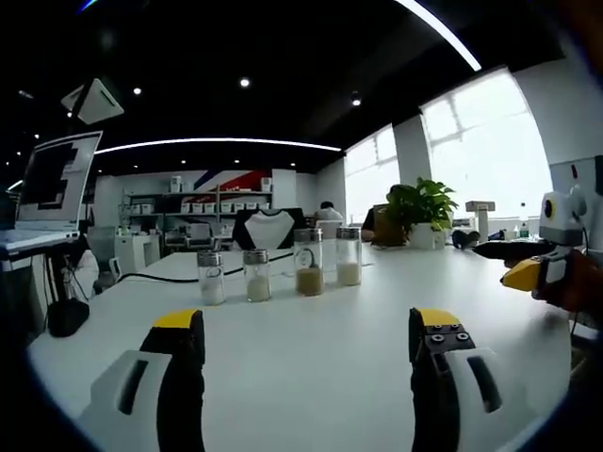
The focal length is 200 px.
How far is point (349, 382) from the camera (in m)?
0.121
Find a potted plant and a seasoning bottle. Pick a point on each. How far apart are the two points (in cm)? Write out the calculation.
Potted plant: pixel (419, 207), depth: about 86.2 cm
Seasoning bottle: pixel (308, 239), depth: about 35.0 cm
Difference across the image: about 55.9 cm
Depth difference = 86.2 - 35.0 = 51.2 cm
Straight-line distance = sqrt(difference across the image^2 + depth difference^2) = sqrt(55.9^2 + 51.2^2) = 75.8 cm
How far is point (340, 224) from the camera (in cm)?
286.8
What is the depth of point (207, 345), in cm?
16.7
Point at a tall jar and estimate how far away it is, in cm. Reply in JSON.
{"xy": [210, 266], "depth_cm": 28.3}
